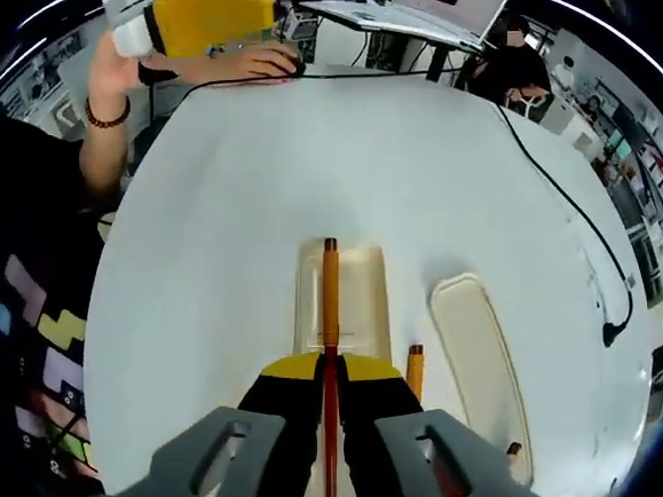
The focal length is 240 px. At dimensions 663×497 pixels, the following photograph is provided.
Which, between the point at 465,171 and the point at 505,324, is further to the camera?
the point at 465,171

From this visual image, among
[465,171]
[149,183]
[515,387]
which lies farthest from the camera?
[465,171]

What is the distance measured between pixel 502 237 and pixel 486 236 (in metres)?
0.024

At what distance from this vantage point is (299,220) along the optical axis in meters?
0.182

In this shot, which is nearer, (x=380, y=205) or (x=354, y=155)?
(x=380, y=205)

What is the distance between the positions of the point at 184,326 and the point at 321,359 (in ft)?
0.321

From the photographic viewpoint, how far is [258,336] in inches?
5.47

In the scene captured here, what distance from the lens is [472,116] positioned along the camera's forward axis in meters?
0.323

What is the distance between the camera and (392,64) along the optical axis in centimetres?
174.2

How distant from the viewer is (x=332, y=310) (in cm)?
13.4

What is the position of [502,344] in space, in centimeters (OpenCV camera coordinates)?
(13.3, 7.6, 14.4)

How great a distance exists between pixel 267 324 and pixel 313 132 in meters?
0.197

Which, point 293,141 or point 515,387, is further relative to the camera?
point 293,141

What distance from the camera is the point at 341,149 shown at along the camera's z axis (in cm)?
22.7

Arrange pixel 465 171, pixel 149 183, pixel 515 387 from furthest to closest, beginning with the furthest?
pixel 465 171, pixel 149 183, pixel 515 387

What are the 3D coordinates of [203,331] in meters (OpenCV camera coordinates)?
(-0.083, 0.054, 0.135)

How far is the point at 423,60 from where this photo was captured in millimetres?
1306

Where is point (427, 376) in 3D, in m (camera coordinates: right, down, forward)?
(0.063, 0.084, 0.134)

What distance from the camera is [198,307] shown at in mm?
142

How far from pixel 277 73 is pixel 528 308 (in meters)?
0.414

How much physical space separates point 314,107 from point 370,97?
0.090 meters

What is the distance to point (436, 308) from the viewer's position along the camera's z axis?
157mm

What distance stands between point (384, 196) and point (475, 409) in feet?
0.619
